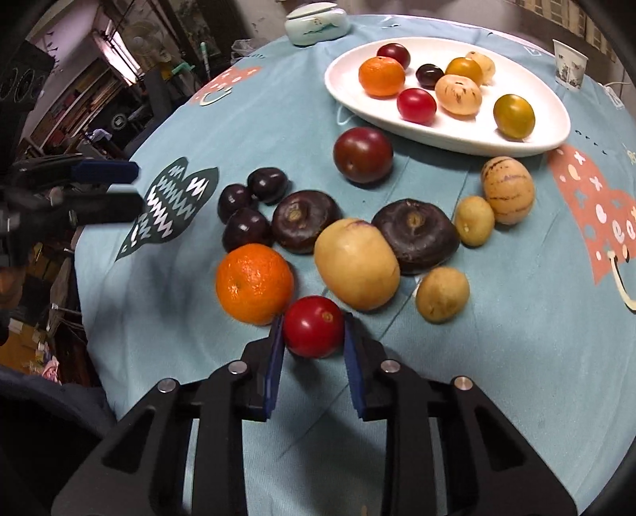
range to point <424, 77> = 17.4 cm
point <365, 230> z-depth = 10.4 cm
point <175, 300>–point <120, 362> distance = 9.5 cm
depth of point <175, 300> = 16.6 cm
sensor-to-point <317, 431> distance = 10.5 cm
3D distance between point <501, 369> and point <317, 431> = 10.3 cm
point <120, 362> depth value = 15.6 cm
